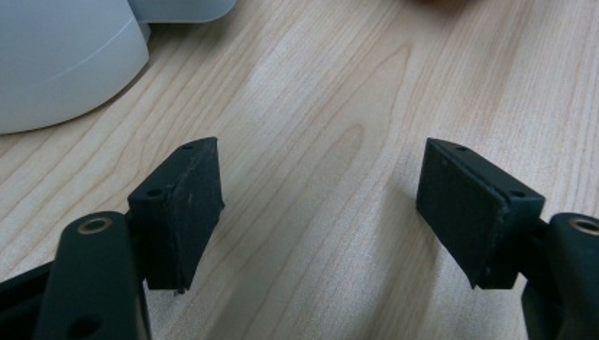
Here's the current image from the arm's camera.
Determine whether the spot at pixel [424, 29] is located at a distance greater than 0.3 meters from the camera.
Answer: Nope.
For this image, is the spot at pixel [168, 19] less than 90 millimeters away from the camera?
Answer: Nope.
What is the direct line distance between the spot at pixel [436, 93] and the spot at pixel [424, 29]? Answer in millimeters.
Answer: I'd say 36 millimeters.
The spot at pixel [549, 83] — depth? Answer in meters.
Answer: 0.13 meters, roughly.
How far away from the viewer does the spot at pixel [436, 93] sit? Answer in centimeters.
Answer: About 13 centimeters from the camera.
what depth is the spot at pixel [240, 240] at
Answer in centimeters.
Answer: Its depth is about 10 centimeters.
